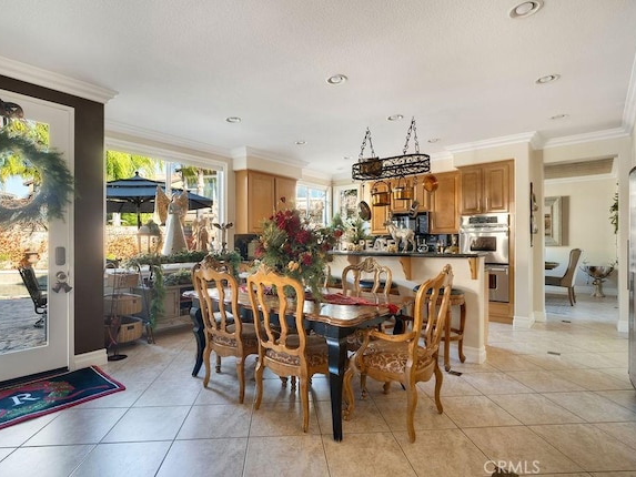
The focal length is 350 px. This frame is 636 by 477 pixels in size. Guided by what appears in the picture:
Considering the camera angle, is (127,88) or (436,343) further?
(127,88)

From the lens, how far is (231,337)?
2706 millimetres

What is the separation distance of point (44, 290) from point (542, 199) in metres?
6.39

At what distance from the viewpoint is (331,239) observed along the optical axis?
2.71 m

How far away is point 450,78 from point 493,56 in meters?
0.43

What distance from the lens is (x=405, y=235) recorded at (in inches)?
177

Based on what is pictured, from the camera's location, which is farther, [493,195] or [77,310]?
[493,195]

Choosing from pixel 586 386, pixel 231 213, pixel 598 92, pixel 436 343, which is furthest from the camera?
pixel 231 213

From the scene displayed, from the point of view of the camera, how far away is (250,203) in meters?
5.60

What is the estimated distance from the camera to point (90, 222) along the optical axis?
128 inches

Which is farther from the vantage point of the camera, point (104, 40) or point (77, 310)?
point (77, 310)

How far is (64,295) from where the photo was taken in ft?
10.2

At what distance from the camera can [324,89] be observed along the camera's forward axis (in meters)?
3.39

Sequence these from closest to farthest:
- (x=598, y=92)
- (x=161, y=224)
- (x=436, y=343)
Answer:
(x=436, y=343), (x=598, y=92), (x=161, y=224)

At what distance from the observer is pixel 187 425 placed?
7.48 feet

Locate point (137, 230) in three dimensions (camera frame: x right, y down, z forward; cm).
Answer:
(-254, -12, 474)

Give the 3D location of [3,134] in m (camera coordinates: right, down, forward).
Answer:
(-2.55, -0.84, 2.70)

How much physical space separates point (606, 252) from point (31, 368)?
1050 cm

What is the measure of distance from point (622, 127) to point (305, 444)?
17.9 ft

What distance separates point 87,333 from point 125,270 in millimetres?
944

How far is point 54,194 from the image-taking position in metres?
2.98

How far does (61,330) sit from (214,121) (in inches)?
110

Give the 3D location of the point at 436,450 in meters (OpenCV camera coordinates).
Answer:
(0.70, 1.25, 2.07)
